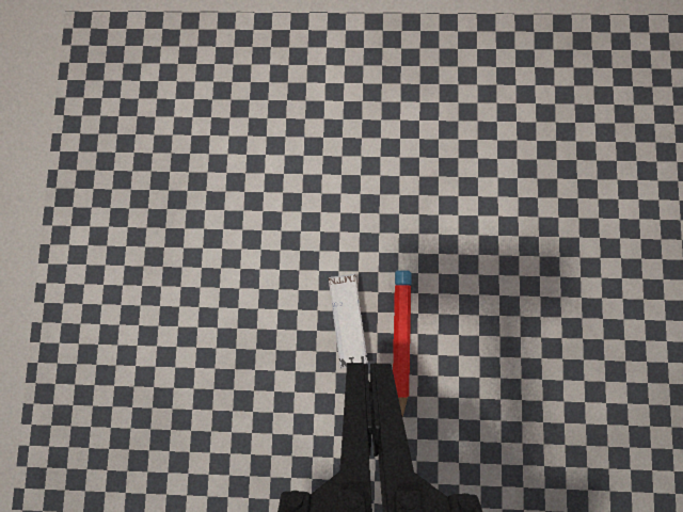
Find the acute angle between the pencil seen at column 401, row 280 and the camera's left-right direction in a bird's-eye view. 88 degrees
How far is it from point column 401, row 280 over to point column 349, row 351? 5 cm
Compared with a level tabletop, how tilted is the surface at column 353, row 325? 0 degrees
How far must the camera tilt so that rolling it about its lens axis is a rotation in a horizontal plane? 6 degrees
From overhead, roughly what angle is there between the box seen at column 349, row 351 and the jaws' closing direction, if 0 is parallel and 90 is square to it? 82 degrees
